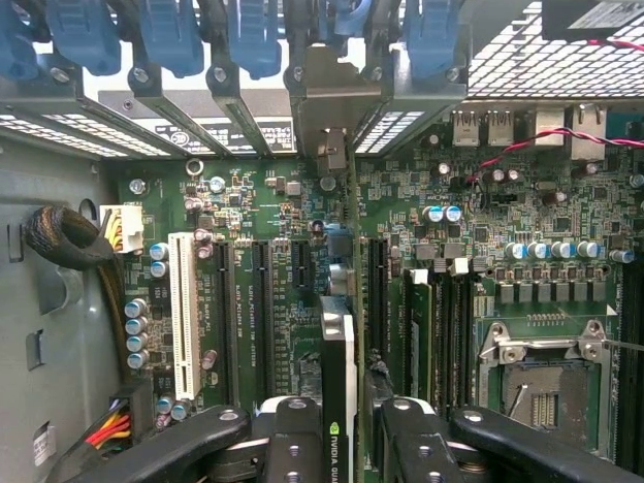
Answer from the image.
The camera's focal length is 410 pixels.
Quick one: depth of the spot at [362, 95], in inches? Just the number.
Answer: 4.3
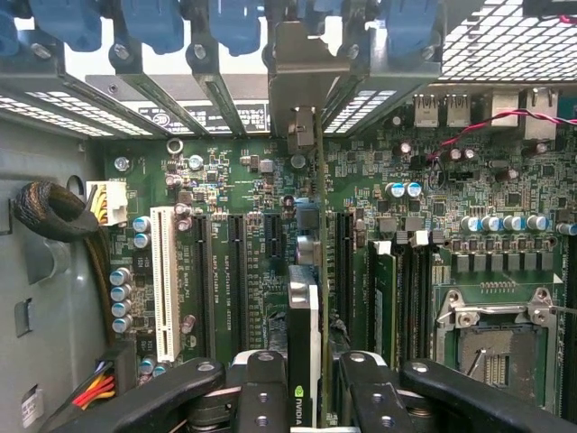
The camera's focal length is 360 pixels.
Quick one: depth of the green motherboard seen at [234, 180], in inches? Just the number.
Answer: 8.0
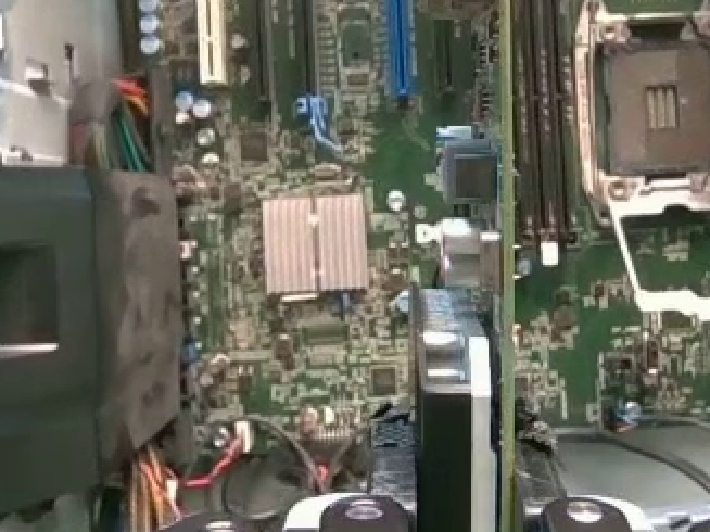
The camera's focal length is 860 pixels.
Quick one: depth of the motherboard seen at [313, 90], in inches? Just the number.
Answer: 14.7
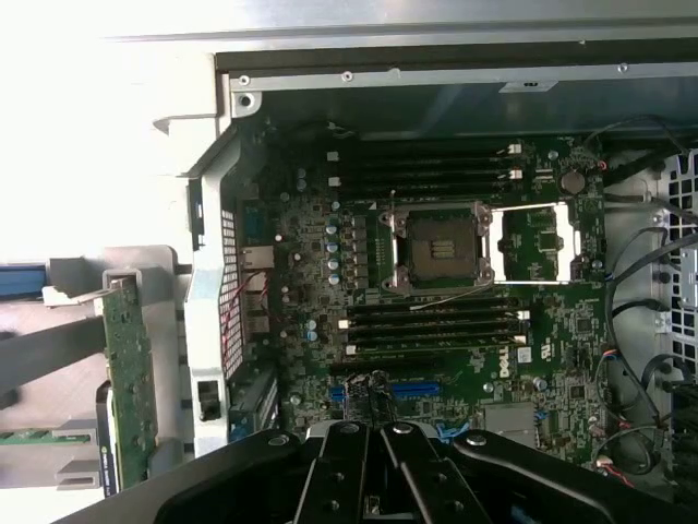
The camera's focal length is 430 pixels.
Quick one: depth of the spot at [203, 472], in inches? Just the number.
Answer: 3.4
